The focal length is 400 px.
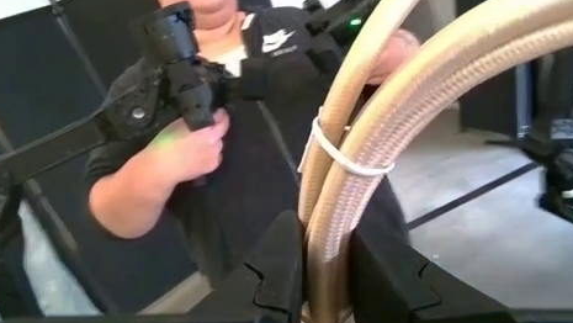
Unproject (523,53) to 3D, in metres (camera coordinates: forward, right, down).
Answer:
(0.074, 0.045, -0.020)

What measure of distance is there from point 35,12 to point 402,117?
2.63m

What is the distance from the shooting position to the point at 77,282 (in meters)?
2.14

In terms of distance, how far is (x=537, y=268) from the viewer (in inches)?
67.13

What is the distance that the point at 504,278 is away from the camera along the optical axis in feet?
5.67

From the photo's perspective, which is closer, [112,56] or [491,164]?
[112,56]

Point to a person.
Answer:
[222, 121]

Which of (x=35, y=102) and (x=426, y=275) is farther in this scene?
(x=35, y=102)

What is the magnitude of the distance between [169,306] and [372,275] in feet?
8.71

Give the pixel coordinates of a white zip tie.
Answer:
[360,169]

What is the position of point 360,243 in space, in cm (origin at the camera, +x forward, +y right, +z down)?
(8.5, 1.6, 1.7)

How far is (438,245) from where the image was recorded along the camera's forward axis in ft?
6.93

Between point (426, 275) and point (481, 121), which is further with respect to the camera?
point (481, 121)

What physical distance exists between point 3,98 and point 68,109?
0.31 m

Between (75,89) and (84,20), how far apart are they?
1.295ft

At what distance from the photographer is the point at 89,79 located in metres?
2.33

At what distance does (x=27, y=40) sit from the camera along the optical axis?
2134 millimetres

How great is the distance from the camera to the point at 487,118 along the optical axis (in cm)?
301.9

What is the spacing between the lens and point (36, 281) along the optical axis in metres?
2.10
